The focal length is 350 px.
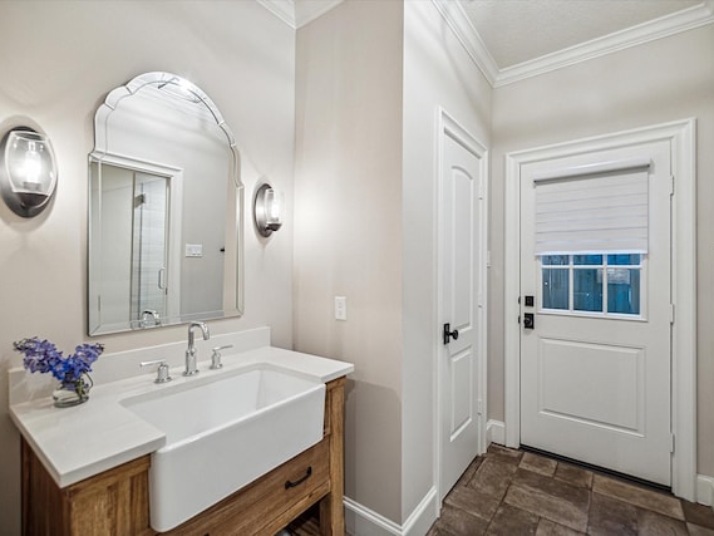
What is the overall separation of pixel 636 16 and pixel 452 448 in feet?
9.18

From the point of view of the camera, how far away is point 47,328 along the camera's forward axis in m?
1.22

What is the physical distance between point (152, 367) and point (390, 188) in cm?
128

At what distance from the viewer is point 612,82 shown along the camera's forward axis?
2.25 metres

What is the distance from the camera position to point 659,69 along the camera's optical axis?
6.92 ft

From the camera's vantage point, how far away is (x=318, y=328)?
6.42ft

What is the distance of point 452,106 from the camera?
2069mm

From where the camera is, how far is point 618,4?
1.96m

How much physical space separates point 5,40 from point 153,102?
436mm

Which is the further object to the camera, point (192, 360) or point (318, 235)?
point (318, 235)

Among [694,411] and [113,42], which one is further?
[694,411]

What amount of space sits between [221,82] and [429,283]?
1449 millimetres

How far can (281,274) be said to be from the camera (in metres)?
2.02

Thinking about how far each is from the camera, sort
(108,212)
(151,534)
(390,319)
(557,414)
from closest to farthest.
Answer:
(151,534)
(108,212)
(390,319)
(557,414)

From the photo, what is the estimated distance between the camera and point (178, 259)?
159cm

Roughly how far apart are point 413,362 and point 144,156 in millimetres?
1496

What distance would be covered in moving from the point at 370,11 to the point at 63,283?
1.80m

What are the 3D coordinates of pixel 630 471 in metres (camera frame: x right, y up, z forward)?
(1.75, -1.29, 2.19)

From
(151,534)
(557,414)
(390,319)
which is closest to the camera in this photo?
(151,534)

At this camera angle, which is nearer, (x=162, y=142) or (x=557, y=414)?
(x=162, y=142)

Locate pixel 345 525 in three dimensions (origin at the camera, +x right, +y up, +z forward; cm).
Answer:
(-6, -132, 180)

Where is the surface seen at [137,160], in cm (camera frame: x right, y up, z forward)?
(-89, 44, 145)

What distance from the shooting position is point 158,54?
1516mm
